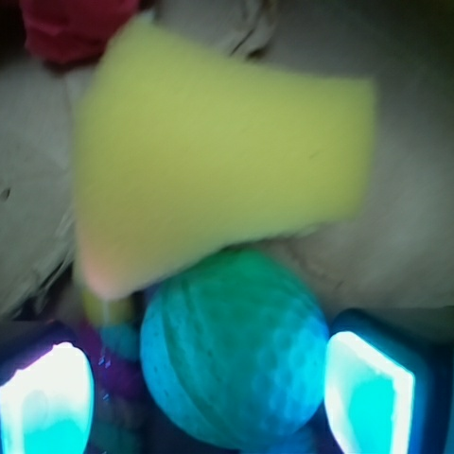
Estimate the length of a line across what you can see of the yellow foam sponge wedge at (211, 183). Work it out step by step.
True size ≈ 4.9 cm
Edge pixels: (75, 148), (342, 218)
Size in pixels = √((342 − 75)² + (218 − 148)²) = 276 px
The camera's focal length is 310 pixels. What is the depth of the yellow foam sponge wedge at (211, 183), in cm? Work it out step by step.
Distance = focal length × true size ÷ size in pixels = 310 × 4.9 ÷ 276 = 5.5 cm
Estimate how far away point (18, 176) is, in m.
0.080
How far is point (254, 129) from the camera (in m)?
0.051
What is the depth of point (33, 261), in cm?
8.1
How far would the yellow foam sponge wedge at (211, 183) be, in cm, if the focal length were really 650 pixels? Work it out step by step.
Distance = focal length × true size ÷ size in pixels = 650 × 4.9 ÷ 276 = 11.5 cm
